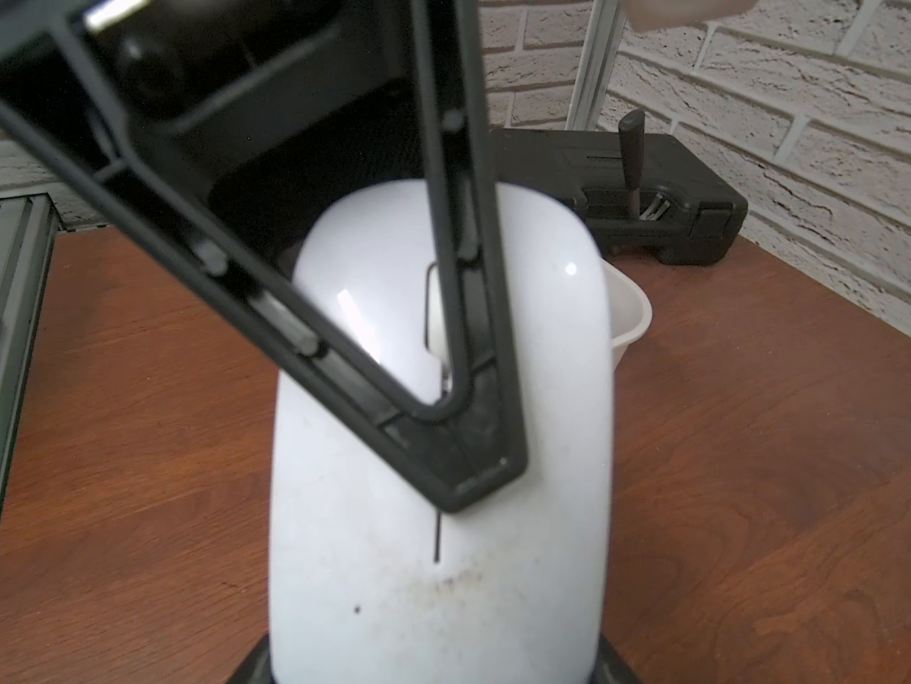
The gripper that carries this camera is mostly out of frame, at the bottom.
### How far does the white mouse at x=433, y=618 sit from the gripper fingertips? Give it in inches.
About 1.3 inches

